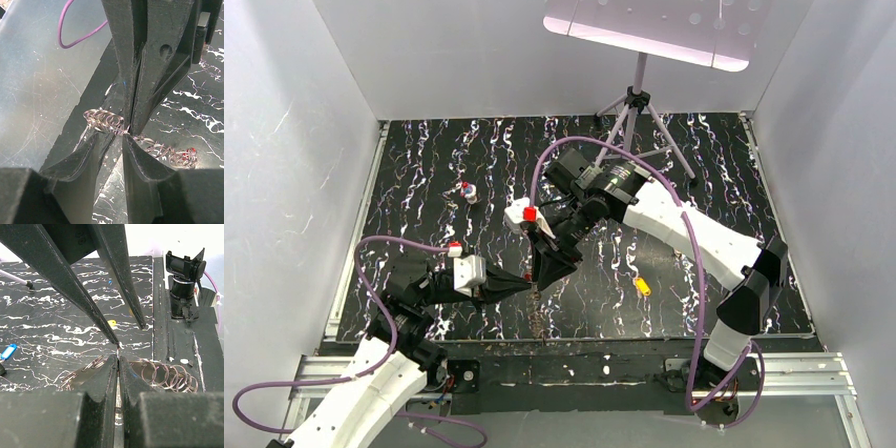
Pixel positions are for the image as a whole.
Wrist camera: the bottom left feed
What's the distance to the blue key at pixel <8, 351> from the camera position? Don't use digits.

Forty-eight centimetres

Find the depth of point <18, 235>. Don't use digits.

Nine centimetres

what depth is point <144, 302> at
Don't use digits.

Fifty-four centimetres

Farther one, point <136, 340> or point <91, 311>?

Point <136, 340>

